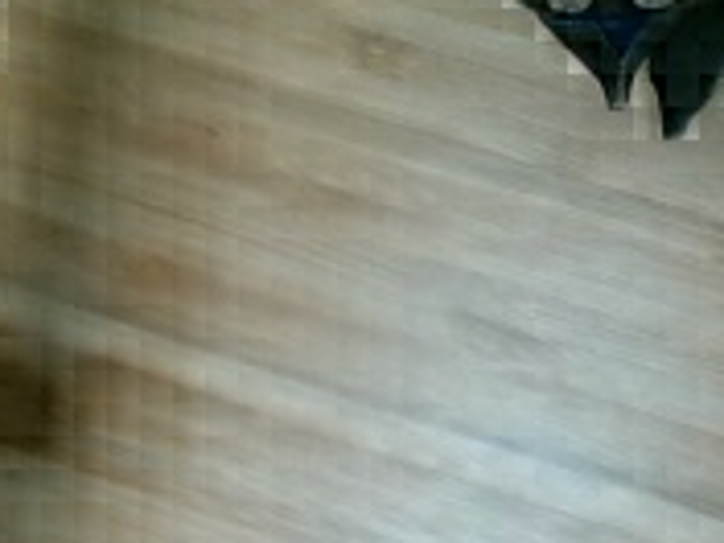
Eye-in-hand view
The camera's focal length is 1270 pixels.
Relative to the camera, the spot at (199, 125) sits at a depth of 0.24 m.
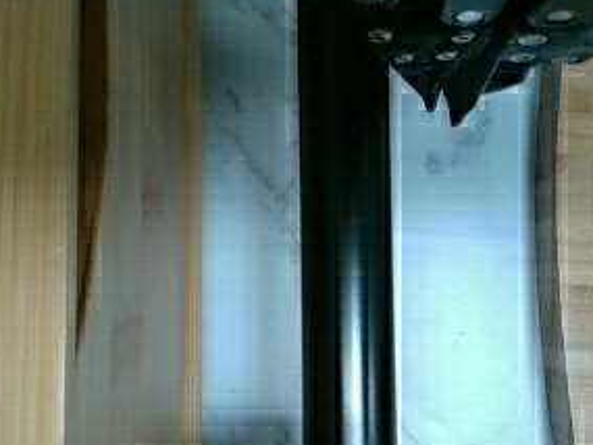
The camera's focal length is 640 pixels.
Relative to the camera, the spot at (444, 171) sits at a depth of 0.23 m.
